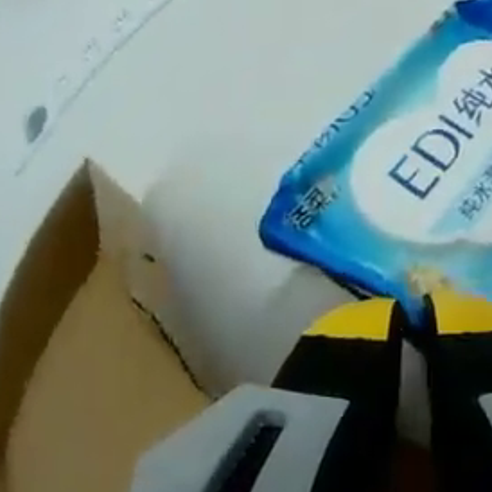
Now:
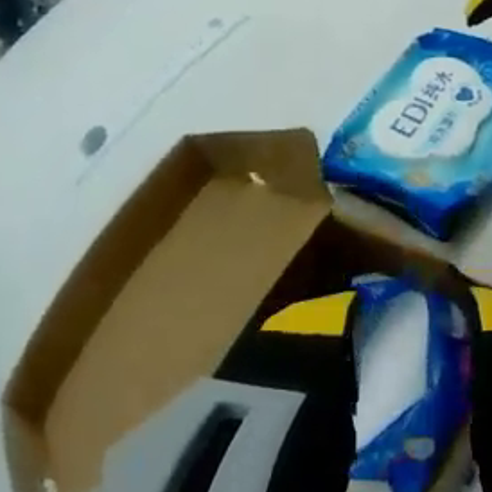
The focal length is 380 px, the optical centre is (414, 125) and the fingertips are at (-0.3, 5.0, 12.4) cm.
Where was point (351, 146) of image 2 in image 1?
[314, 198]
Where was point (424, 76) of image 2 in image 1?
[461, 75]
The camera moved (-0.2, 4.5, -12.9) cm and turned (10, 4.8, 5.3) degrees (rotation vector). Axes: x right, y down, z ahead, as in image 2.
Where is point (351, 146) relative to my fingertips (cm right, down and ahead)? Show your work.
In image 1: (314, 198)
Lens distortion: small
With the camera's turn undone = (314, 198) rotated by (-10, -4.8, -5.3) degrees = (284, 284)
Parallax in y = 284 − 146 = 138 px
Pixels from centre = 284 − 125 = 159 px
Depth = (focal length × move down − pixels from centre × move ahead) / parallax = (380 × 4.5 − 159 × (-12.9)) / 138 = (1710 − (-2051.1)) / 138 = 3761.1 / 138 = 27.3 cm
Right of the camera = (x − centre x) × depth / focal length = (351 − 414) × 27.3 / 380 = -4.5 cm
Down from the camera = (y − centre y) × depth / focal length = (146 − 125) × 27.3 / 380 = 1.5 cm
Offset = (right, down, depth) − fingertips = (-4.5, 1.5, 27.3) − (-0.3, 5.0, 12.4) = (-4.2, -3.5, 14.9) cm
Between the fingers? no
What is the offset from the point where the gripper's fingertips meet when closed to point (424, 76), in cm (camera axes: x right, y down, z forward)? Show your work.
In image 1: (461, 75)
Lens distortion: small
With the camera's turn undone = (461, 75) rotated by (-10, -4.8, -5.3) degrees = (427, 139)
Parallax in y = 139 − 76 = 63 px
Pixels from centre = 139 − 125 = 14 px
Depth = (focal length × move down − pixels from centre × move ahead) / parallax = (380 × 4.5 − 14 × (-12.9)) / 63 = (1710 − (-180.6)) / 63 = 1890.6 / 63 = 30.0 cm
Right of the camera = (x − centre x) × depth / focal length = (424 − 414) × 30.0 / 380 = 0.8 cm
Down from the camera = (y − centre y) × depth / focal length = (76 − 125) × 30.0 / 380 = -3.9 cm
Offset = (right, down, depth) − fingertips = (0.8, -3.9, 30.0) − (-0.3, 5.0, 12.4) = (1.1, -8.9, 17.6) cm
Between the fingers? no
